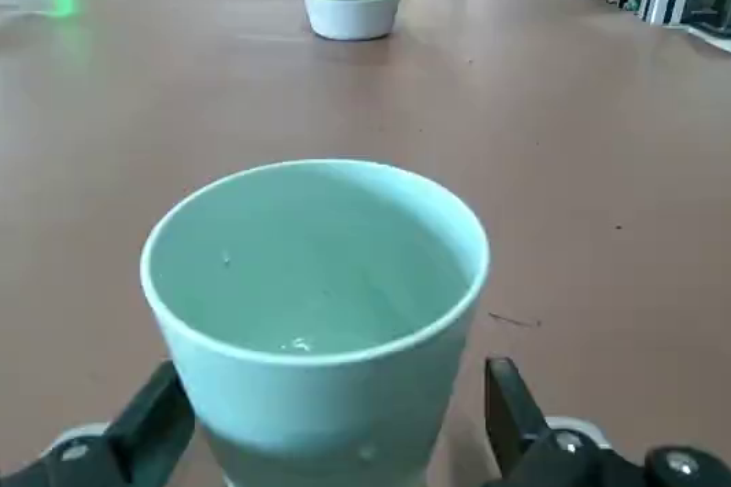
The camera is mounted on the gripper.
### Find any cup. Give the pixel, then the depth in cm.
(316, 313), 17 centimeters

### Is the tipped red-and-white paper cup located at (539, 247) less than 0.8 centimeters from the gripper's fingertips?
tipped red-and-white paper cup not found

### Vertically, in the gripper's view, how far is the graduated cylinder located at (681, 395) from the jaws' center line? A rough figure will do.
not in this picture

